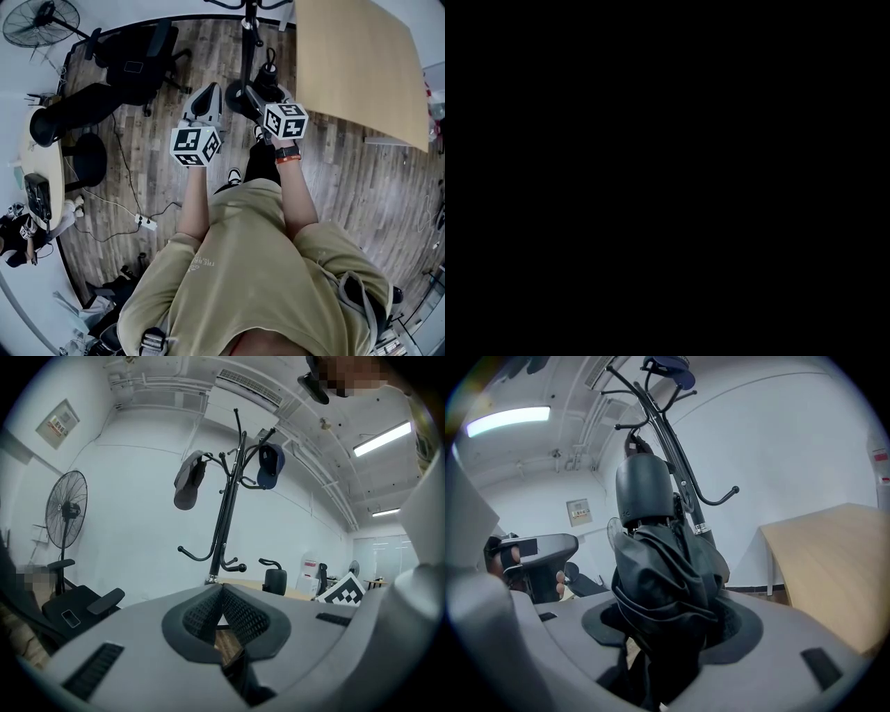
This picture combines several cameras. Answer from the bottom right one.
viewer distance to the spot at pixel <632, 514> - 9 cm.
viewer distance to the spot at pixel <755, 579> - 93 cm.
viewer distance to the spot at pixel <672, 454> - 25 cm.
